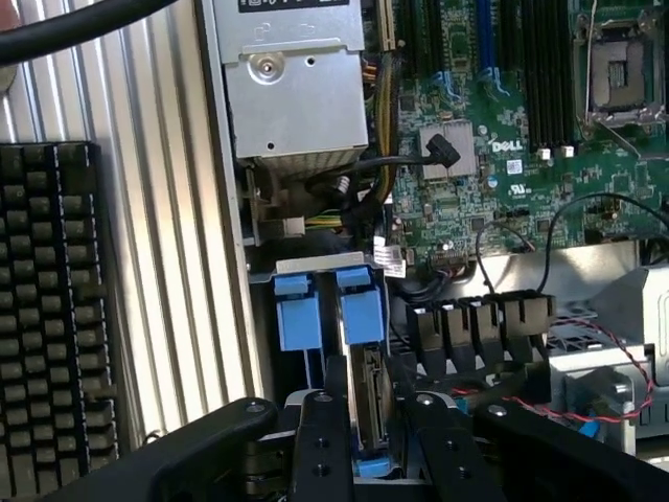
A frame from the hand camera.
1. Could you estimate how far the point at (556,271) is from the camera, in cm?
approx. 38 centimetres
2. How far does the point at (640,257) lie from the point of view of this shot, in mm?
approx. 386 millimetres
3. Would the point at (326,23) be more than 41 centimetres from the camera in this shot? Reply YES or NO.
NO
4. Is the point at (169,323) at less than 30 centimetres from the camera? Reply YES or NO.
NO
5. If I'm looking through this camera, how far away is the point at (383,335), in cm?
approx. 22 centimetres
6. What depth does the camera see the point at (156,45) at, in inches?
approx. 13 inches
